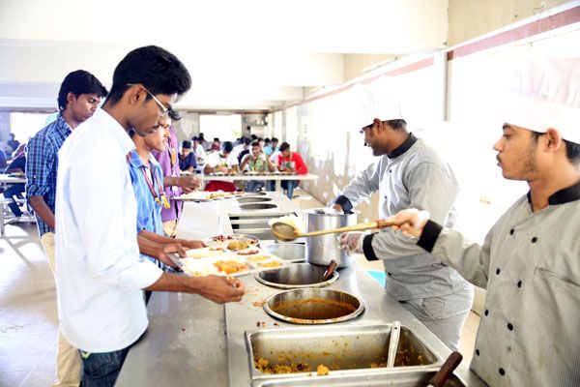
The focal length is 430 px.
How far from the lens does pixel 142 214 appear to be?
192cm

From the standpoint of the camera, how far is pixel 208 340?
1.39 meters

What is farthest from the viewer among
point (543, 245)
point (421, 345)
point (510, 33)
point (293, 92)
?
point (293, 92)

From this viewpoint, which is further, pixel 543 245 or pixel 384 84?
pixel 384 84

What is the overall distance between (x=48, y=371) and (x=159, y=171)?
57.7 inches

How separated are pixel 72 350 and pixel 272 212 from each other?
1537mm

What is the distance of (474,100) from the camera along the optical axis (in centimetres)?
381

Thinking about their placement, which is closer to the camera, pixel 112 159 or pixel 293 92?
pixel 112 159

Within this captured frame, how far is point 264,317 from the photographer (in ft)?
4.73

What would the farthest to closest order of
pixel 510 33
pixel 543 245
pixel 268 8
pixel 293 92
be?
1. pixel 293 92
2. pixel 268 8
3. pixel 510 33
4. pixel 543 245

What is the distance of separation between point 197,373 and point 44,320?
3.00 metres

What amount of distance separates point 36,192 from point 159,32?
215 cm

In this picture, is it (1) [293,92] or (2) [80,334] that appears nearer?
(2) [80,334]

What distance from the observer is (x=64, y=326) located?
131cm

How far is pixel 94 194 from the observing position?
1133mm

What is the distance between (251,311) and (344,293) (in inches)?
14.3

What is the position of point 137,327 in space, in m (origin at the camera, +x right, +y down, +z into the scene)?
(-0.48, 0.42, 1.35)

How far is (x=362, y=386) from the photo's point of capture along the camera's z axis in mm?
1101

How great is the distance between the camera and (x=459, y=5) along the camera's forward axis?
12.6 feet

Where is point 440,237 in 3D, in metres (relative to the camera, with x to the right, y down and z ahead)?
(0.49, 0.14, 1.40)

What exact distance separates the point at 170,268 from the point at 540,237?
161 cm

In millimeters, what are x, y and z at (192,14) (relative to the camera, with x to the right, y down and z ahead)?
(-888, -1640, 3932)

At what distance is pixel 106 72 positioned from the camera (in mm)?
6922
